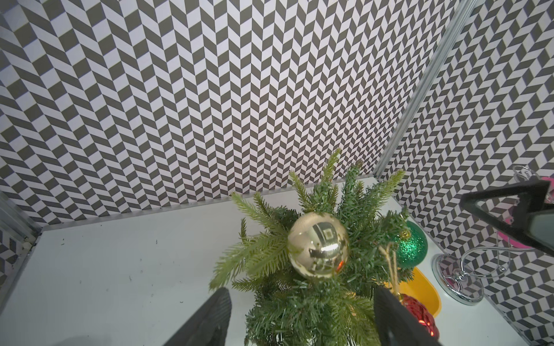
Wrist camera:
From the jaws, how far left or right is the gold ornament seen at (318, 236)?
0.023 metres right.
Teleop check — nudging the hand 0.1 metres forward, would it still be short of the gold ornament seen at (318, 236)?
No.
